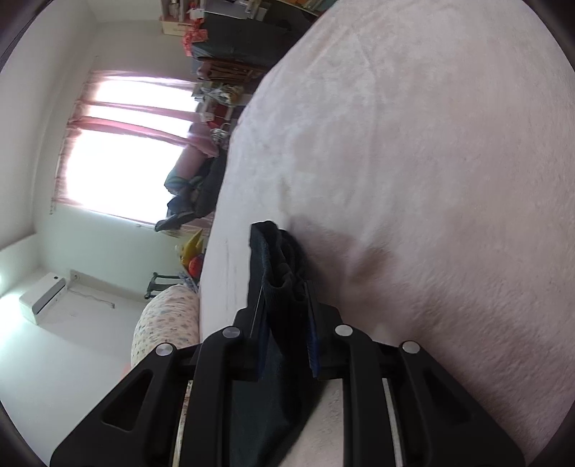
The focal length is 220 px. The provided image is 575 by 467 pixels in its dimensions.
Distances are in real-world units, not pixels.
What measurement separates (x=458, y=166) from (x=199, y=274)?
1886 mm

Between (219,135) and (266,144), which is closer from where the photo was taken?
(266,144)

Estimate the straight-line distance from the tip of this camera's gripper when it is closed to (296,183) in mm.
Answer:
116

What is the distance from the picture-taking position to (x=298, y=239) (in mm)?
181

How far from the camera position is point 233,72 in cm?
134.3

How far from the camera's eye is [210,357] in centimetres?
6.0

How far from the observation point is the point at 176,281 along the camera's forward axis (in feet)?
7.054

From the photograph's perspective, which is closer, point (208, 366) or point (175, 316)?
point (208, 366)

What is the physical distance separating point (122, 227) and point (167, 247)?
0.610 metres

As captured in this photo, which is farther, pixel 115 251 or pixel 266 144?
pixel 115 251

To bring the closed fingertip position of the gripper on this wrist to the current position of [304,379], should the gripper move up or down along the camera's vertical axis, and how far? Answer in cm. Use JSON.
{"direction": "down", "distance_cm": 5.2}

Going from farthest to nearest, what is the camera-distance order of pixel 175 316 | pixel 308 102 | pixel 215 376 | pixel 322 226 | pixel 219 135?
pixel 219 135 → pixel 175 316 → pixel 308 102 → pixel 322 226 → pixel 215 376

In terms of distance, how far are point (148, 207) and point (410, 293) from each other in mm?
2547

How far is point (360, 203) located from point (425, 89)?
0.075 meters

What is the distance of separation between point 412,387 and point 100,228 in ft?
9.531

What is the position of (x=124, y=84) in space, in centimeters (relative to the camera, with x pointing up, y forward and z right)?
(173.6, 158.4, -188.7)

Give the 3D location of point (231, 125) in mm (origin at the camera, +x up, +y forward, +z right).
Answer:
(1011, 1837, -511)

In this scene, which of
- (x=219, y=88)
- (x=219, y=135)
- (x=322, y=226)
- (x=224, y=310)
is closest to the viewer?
(x=322, y=226)

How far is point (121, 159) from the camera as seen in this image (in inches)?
70.43

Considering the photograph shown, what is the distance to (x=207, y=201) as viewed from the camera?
5.057 ft

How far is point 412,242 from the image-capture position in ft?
0.266

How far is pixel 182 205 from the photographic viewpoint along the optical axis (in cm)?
150.7

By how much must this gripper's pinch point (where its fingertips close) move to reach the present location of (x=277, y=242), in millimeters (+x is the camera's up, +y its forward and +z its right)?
(31, 22, -8)

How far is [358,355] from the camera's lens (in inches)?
2.41

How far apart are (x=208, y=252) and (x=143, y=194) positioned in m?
1.588

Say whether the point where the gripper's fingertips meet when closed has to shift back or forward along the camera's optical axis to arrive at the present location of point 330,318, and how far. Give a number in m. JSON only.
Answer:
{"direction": "back", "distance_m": 0.044}

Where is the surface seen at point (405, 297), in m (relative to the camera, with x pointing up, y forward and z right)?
(-0.026, 0.079, 0.049)
